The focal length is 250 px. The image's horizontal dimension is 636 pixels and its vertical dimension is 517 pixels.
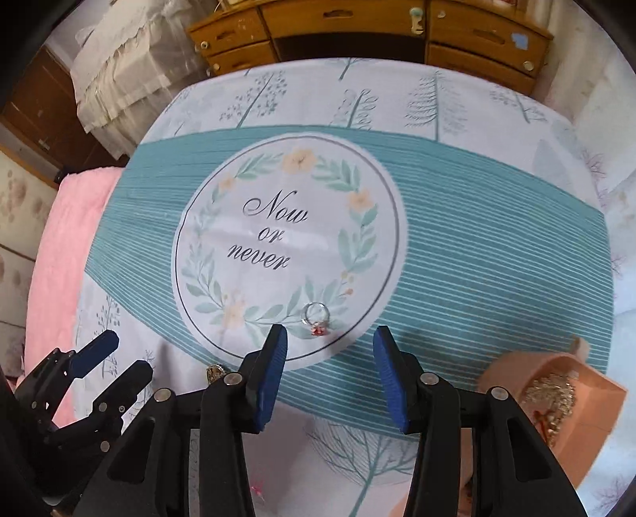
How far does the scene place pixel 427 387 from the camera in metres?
0.07

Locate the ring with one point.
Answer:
(315,315)

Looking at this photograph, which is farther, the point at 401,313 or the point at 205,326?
the point at 205,326

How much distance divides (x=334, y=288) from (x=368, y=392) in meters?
0.07

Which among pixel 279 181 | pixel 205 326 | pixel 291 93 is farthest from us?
pixel 291 93

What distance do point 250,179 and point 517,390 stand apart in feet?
0.89

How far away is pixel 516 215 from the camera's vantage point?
14.7 cm

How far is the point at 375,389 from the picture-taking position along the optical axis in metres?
0.14

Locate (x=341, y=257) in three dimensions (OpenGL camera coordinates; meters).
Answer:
(0.009, 0.011, -0.164)

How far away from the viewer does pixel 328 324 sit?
0.15 m

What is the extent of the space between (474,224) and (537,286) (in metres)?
0.07

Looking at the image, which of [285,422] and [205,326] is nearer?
[285,422]

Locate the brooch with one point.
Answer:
(215, 372)

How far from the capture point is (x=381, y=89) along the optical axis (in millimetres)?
204

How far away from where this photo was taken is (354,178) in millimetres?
178

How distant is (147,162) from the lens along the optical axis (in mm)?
255

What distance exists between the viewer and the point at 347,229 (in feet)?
0.55

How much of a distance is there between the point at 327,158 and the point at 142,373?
8.49 inches

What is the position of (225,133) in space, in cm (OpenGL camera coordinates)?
(-11.8, 16.0, -22.7)
